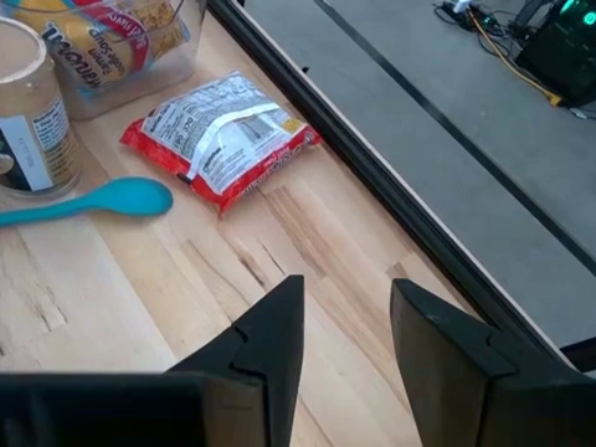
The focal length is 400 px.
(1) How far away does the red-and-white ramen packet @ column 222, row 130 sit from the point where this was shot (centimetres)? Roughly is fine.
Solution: 33 centimetres
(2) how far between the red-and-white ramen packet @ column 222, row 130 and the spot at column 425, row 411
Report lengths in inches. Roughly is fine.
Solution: 11 inches
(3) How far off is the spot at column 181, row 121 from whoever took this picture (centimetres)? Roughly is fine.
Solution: 33 centimetres
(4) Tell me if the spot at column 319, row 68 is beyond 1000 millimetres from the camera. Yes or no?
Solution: yes
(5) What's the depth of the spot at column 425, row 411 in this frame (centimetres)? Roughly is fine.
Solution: 8 centimetres
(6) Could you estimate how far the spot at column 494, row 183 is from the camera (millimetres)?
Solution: 1838 millimetres
